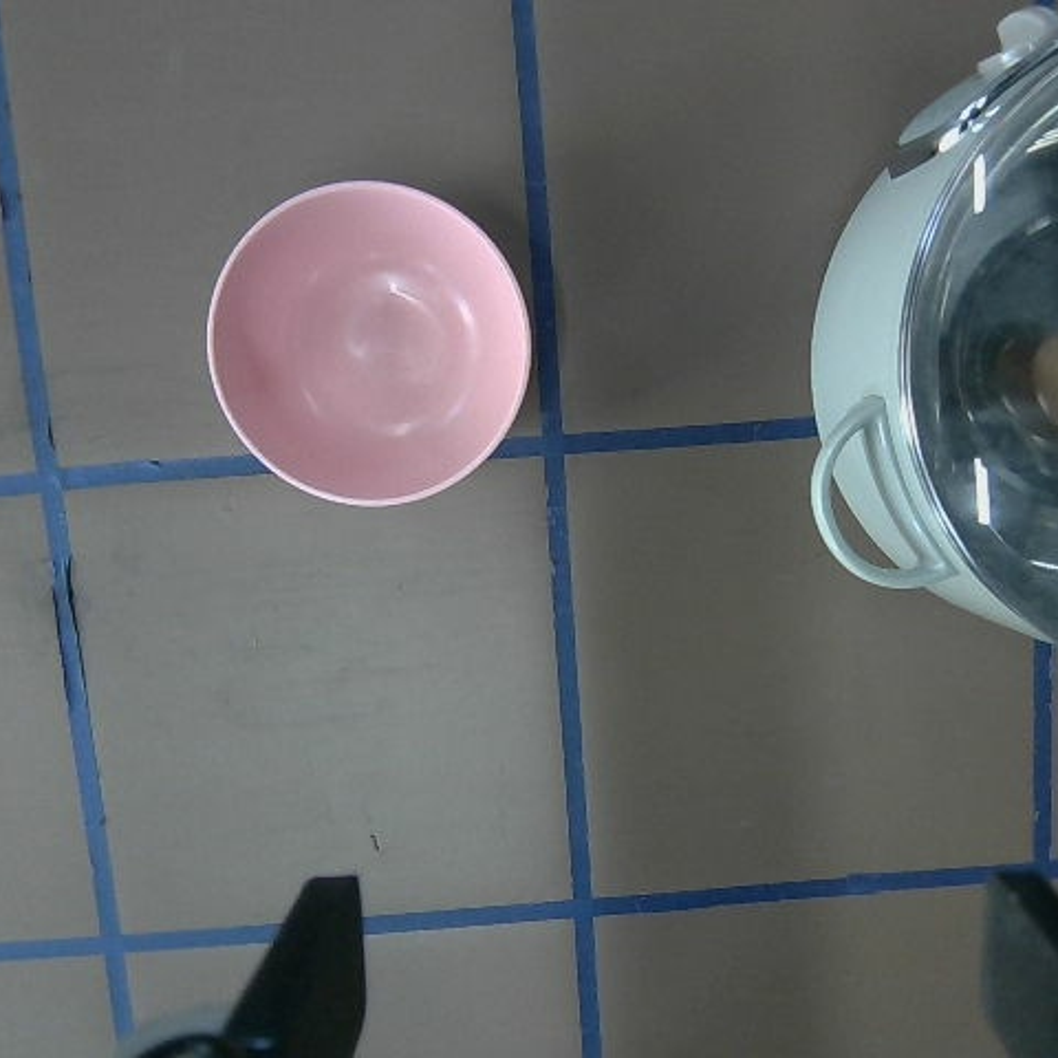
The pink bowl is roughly 13.3 cm across.
